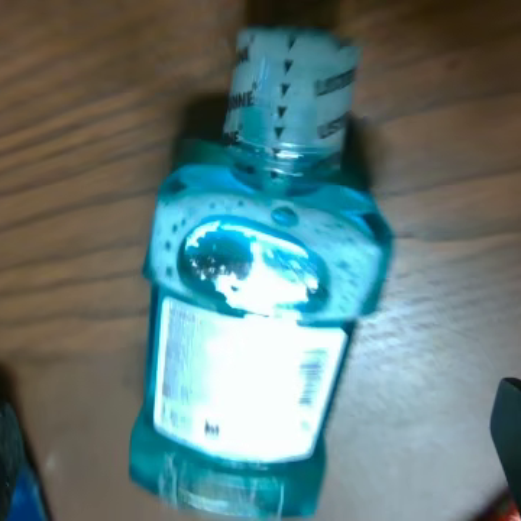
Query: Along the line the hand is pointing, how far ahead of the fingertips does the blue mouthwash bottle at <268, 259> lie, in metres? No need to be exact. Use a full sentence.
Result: Ignoring sideways offset, the blue mouthwash bottle at <268, 259> is ahead of the fingertips along the gripper's pointing direction by 0.04 metres.
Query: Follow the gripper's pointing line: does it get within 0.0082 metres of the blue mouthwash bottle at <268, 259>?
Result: no
